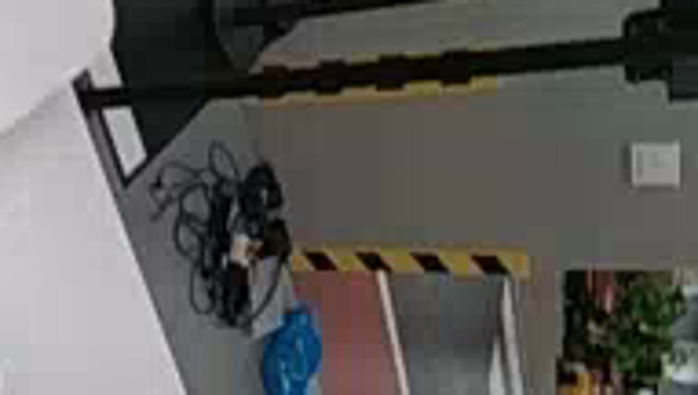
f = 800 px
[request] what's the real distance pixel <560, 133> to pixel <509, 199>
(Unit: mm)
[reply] 253 mm
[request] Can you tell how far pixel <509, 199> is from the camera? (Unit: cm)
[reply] 237.0 cm
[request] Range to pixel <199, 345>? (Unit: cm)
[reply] 217.6 cm
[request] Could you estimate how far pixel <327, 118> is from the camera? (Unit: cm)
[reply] 241.3 cm
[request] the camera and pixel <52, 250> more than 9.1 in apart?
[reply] Yes
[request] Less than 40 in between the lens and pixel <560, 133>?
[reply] No
